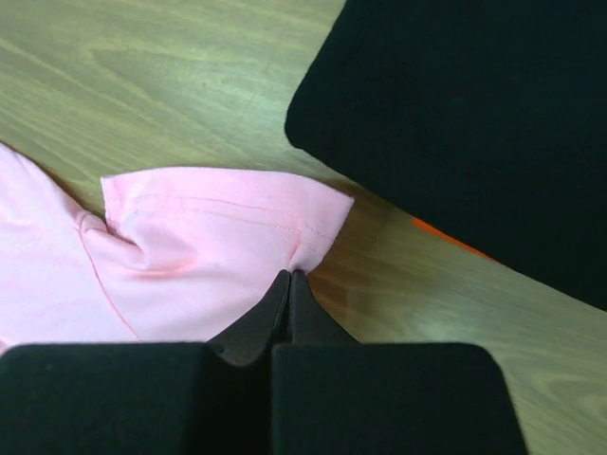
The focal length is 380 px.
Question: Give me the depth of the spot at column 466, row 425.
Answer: It's 0.030m away.

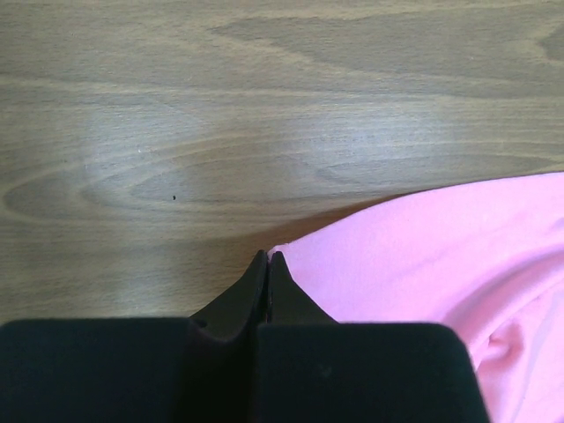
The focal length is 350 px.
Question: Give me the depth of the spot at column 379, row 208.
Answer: It's 0.195m away.

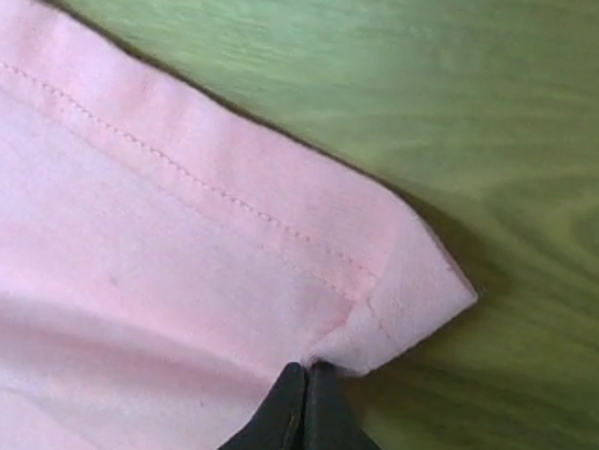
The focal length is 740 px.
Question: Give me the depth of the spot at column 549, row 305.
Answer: It's 0.140m away.

